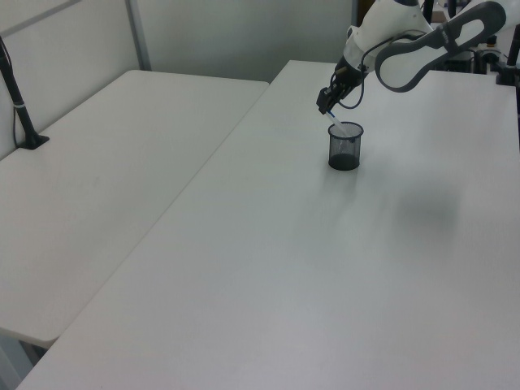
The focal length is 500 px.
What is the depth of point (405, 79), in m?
0.993
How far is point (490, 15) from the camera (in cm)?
87.9
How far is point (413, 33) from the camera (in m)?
1.031
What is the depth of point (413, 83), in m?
1.002
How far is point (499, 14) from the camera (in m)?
0.874
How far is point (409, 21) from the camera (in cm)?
102.9
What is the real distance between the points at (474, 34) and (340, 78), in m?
0.339
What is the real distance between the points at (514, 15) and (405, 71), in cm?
20.6
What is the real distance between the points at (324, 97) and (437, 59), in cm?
31.5
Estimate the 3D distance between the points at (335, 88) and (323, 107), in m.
0.083
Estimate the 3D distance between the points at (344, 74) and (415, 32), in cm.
18.9
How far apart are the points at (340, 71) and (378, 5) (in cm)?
18.0
